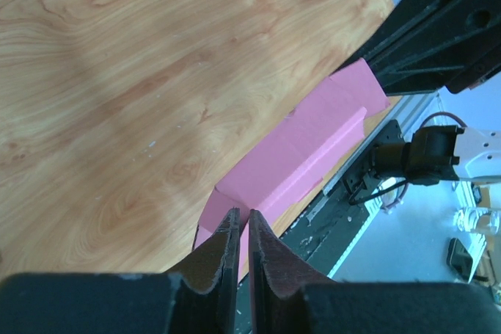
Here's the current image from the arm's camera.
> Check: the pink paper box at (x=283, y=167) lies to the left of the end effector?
no
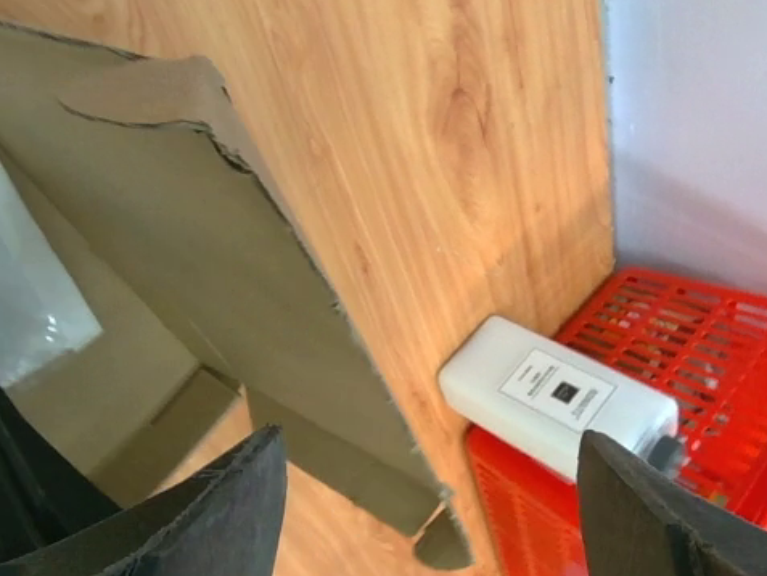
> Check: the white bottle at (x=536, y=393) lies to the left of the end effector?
no
